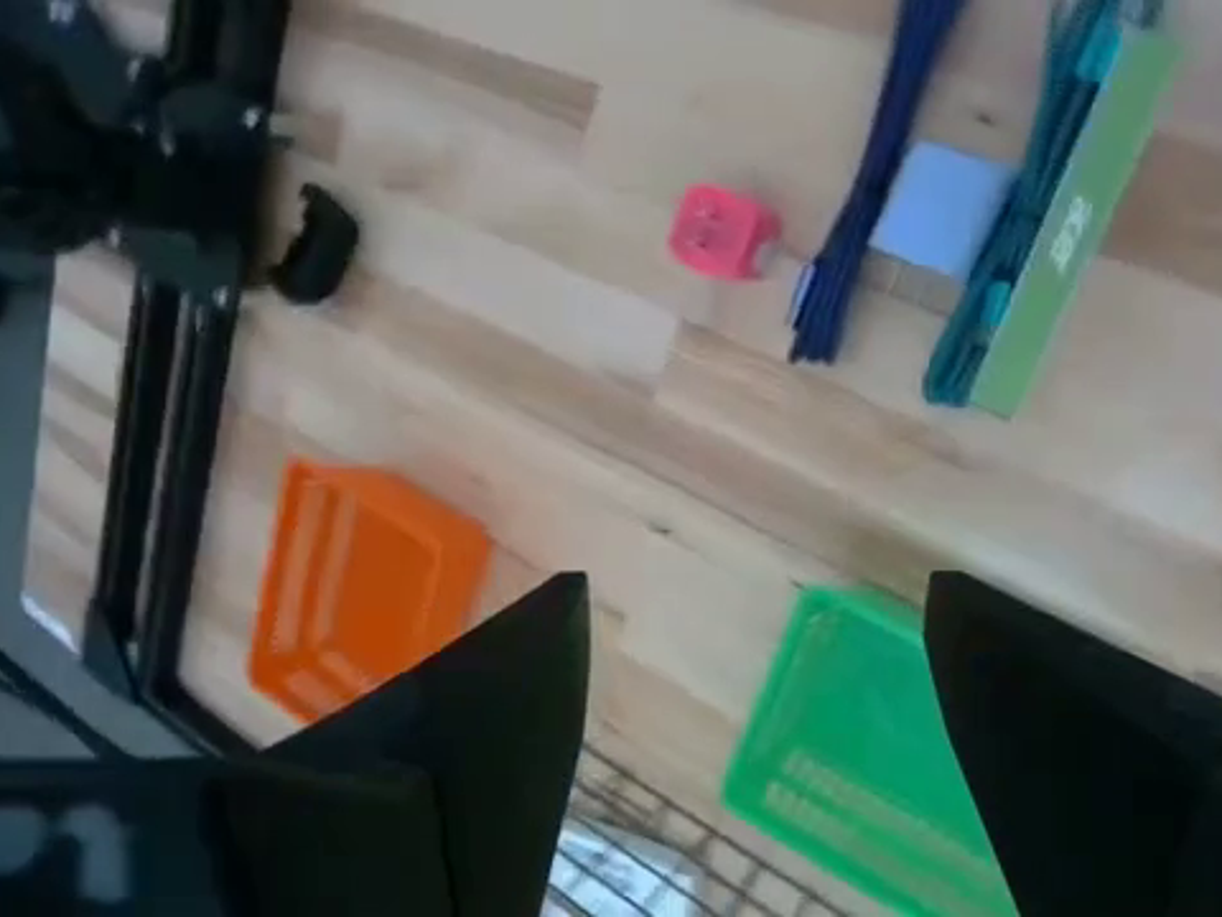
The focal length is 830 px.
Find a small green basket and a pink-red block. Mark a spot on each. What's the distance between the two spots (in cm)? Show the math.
Small green basket: pixel (851, 739), depth: about 38.6 cm
Pink-red block: pixel (724, 230), depth: about 33.9 cm
Gap in the image plane: about 23.4 cm
Depth gap = 38.6 - 33.9 = 4.7 cm
Total distance = sqrt(gap in the image plane^2 + depth gap^2) = sqrt(23.4^2 + 4.7^2) = 23.9 cm
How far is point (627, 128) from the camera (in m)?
0.393
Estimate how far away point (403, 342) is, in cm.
47.3
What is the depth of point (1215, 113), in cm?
29.4
